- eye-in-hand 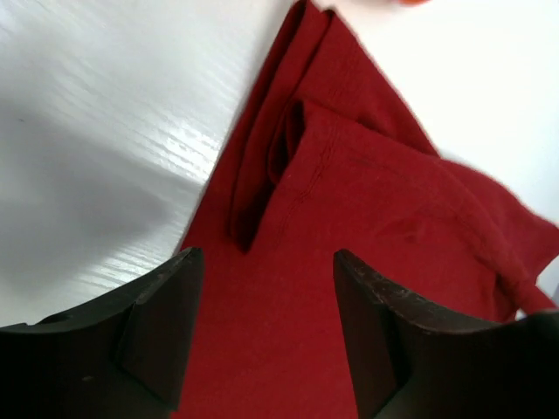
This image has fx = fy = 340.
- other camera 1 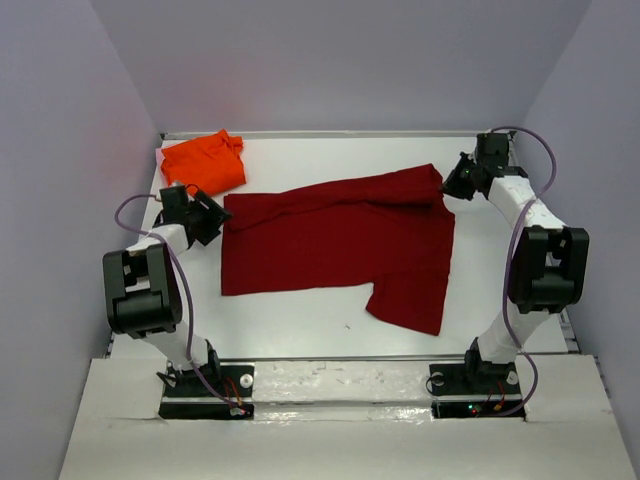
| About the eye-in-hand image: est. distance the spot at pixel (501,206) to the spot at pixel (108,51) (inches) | 15.5 |
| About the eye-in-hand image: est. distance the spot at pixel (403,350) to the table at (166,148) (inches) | 4.9 |
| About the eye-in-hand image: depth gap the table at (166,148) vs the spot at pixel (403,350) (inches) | 3.2 |
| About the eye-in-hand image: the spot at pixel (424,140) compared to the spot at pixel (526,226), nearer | spot at pixel (424,140) |
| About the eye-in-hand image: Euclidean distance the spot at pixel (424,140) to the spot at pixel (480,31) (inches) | 4.4 |
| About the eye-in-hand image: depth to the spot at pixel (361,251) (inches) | 9.9 |
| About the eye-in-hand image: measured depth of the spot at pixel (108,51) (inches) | 5.0 |
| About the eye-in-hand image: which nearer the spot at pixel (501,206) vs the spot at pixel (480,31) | spot at pixel (480,31) |
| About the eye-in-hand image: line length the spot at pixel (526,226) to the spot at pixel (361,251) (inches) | 13.1 |
